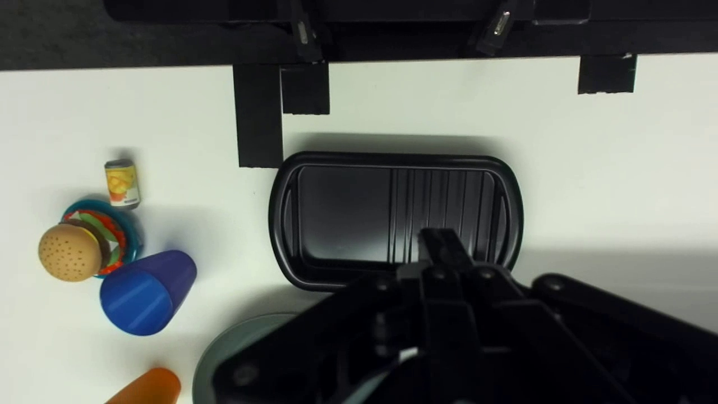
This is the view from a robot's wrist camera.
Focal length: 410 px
Can u tell how long the small can is
Round it.
=> Approximately 6 centimeters.
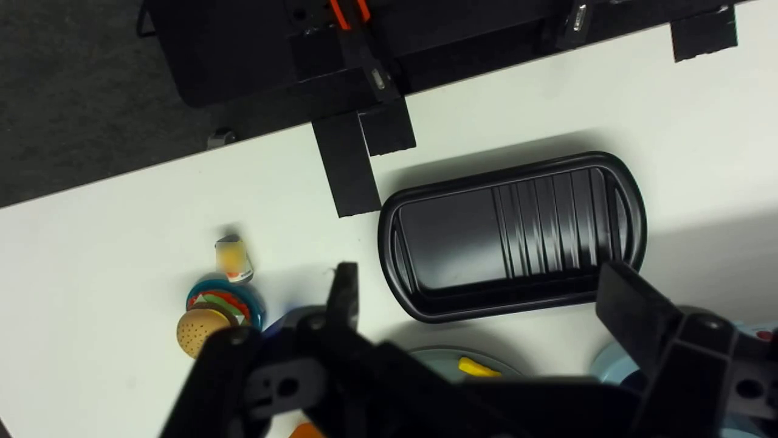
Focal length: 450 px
Can u tell how long the black tray is
Round it.
=> Approximately 26 centimeters.
